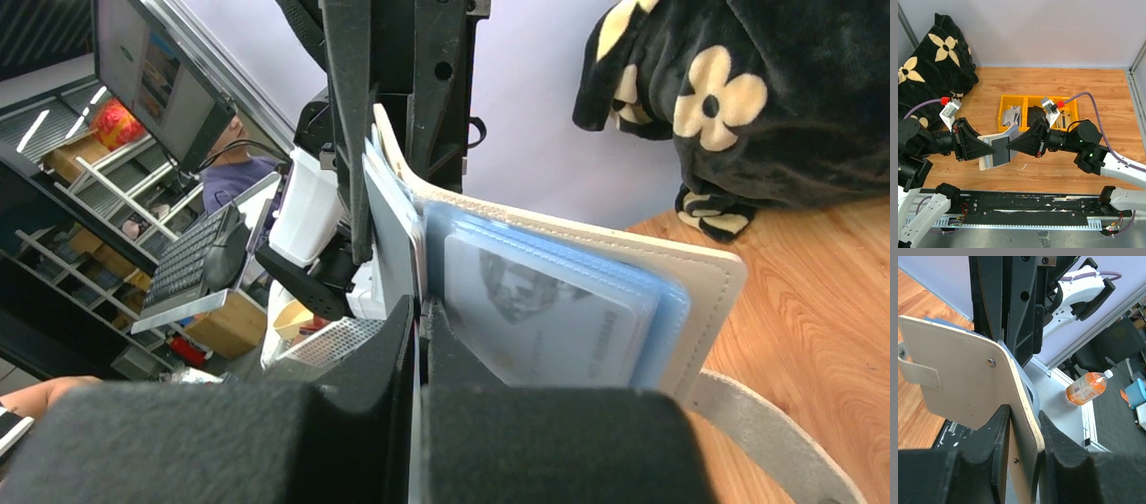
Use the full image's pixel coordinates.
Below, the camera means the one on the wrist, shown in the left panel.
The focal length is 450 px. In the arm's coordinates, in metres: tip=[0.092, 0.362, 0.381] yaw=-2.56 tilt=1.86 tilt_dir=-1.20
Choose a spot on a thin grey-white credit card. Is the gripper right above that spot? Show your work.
Thin grey-white credit card: at (394, 236)
Spot straight below the gripper: (422, 309)
Error right in the image: about 0.003 m
Error up in the image: about 0.012 m
Image right, in the arm's axes = (cos(yaw), sin(yaw)) = (cos(-2.56), sin(-2.56)) = (-0.836, -0.549)
Image up, in the arm's axes = (-sin(yaw), cos(yaw)) = (0.549, -0.836)
Move = error right * image right + error up * image up = 0.003 * (-0.836, -0.549) + 0.012 * (0.549, -0.836) = (0.004, -0.012) m
Goal = tip + move = (0.092, 0.362) + (0.004, -0.012) = (0.096, 0.350) m
Distance to move = sqrt(0.004^2 + (-0.012)^2) = 0.013 m
Lined up (within 0.02 m)? 0.013 < 0.02, so yes
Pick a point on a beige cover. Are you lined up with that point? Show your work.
Beige cover: at (715, 278)
Spot straight below the gripper: (422, 309)
Error right in the image: about 0.076 m
Error up in the image: about -0.035 m (as if seen from straight overhead; perspective puts the point's pixel above the landing spot)
Image right, in the arm's axes = (cos(yaw), sin(yaw)) = (cos(-2.56), sin(-2.56)) = (-0.836, -0.549)
Image up, in the arm's axes = (-sin(yaw), cos(yaw)) = (0.549, -0.836)
Move = error right * image right + error up * image up = 0.076 * (-0.836, -0.549) + (-0.035) * (0.549, -0.836) = (-0.083, -0.012) m
Goal = tip + move = (0.092, 0.362) + (-0.083, -0.012) = (0.009, 0.350) m
Distance to move = sqrt((-0.083)^2 + (-0.012)^2) = 0.084 m
Lined up (within 0.02 m)? 0.084 >= 0.02, so no
